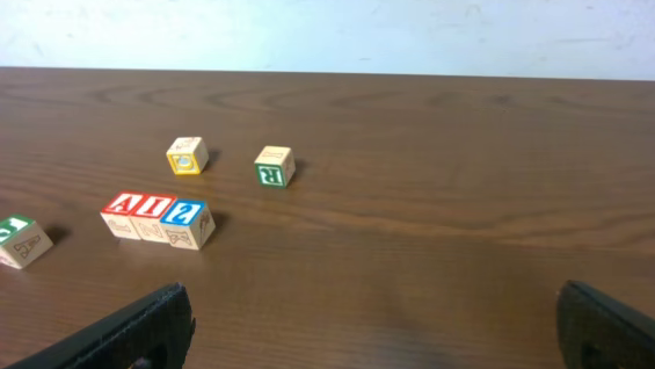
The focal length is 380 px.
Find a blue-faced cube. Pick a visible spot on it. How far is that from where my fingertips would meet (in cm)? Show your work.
Where the fingertips would meet: pixel (366, 312), depth ≈ 9.5 cm
Blue-faced cube: pixel (187, 222), depth ≈ 31.1 cm
Forward = object depth - fingertip depth = 31.1 - 9.5 = 21.6 cm
Right of the fingertips ≈ -14.9 cm
Down from the fingertips ≈ 0.5 cm
Total distance = √(forward² + right² + down²) = √(21.6² + (-14.9)² + 0.5²) = 26.2 cm
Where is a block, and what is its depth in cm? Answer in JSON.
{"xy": [24, 239], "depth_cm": 31.5}
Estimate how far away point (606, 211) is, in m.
0.343
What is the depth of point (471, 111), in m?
0.497
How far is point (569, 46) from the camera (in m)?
0.558
